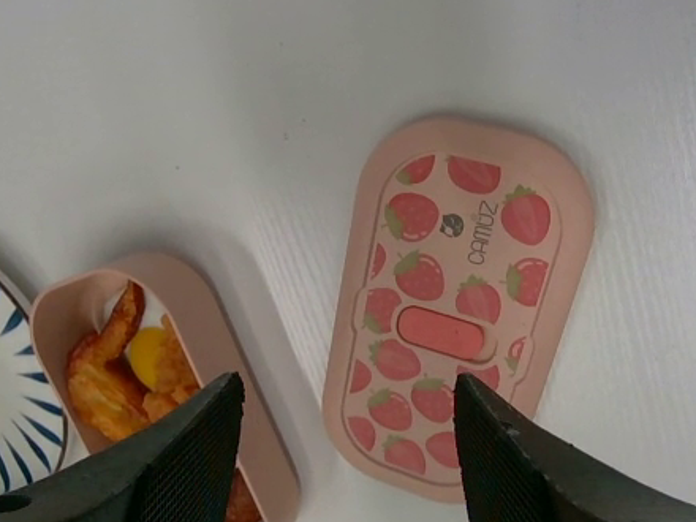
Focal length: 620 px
[request] Depth comparison between the spot at pixel x=633, y=279 and the spot at pixel x=201, y=226: which is farther?
[reply] The spot at pixel x=201, y=226.
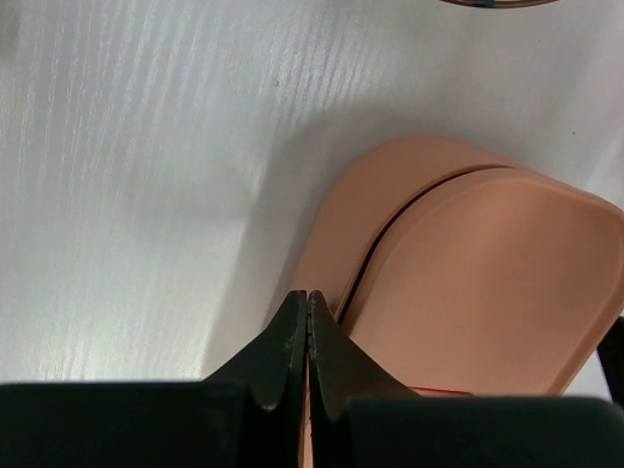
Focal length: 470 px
[request] Depth comparison between the spot at pixel x=153, y=248 and the spot at pixel x=523, y=450: which is farther?
[reply] The spot at pixel x=153, y=248.
